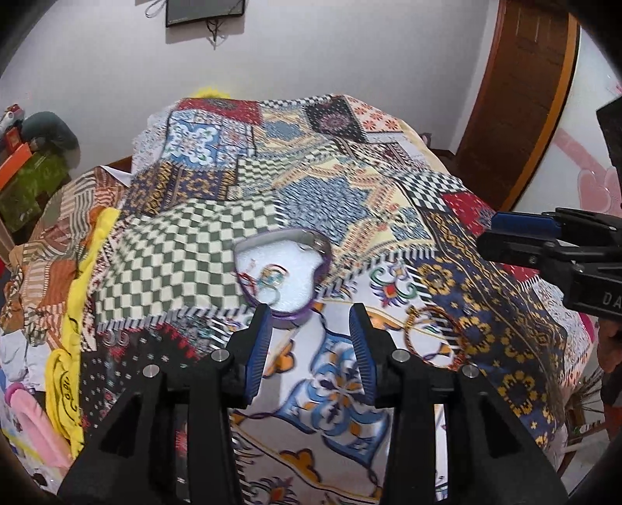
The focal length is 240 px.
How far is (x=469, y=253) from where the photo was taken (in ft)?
0.82

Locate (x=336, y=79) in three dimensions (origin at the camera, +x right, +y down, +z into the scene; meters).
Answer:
(0.150, -1.045, 1.179)

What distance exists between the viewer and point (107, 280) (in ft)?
0.71

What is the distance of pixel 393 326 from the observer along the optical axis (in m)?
0.18

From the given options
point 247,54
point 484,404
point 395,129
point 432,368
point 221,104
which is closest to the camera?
point 484,404

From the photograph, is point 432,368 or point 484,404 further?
point 432,368

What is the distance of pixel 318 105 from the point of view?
67.1cm

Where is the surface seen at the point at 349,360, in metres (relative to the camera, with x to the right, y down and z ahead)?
(0.028, 0.083, 0.165)

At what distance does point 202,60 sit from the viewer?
848mm

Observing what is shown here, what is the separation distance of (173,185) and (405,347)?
424 mm

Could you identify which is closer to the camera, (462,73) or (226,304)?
(226,304)

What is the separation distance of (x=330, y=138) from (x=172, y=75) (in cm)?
108.1

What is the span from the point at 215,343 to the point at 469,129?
7.629 feet

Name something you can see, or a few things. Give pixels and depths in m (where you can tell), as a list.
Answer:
- brown door (517, 105)
- yellow garment (74, 295)
- purple heart-shaped jewelry box (282, 268): 0.232 m
- beaded bangle (435, 336)

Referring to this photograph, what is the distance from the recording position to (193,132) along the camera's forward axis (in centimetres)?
42.9

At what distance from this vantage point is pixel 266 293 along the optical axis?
0.697 ft

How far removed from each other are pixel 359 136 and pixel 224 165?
15.04 inches

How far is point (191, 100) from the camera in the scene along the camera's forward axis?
0.52 m
